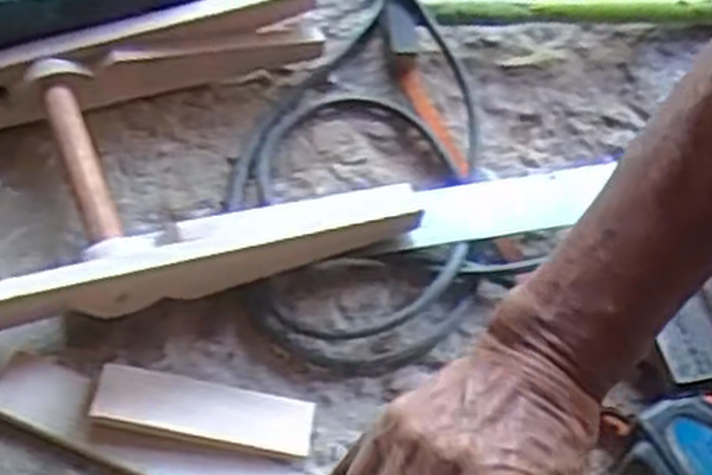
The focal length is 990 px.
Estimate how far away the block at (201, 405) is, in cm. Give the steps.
Opposite edges: (94, 392), (312, 433)
True span ≈ 12.1 cm
Span in pixels = √((312 - 94)² + (433 - 392)²) = 222 px
Depth = focal length · true span / span in pixels = 990 · 12.1 / 222 = 54.0 cm
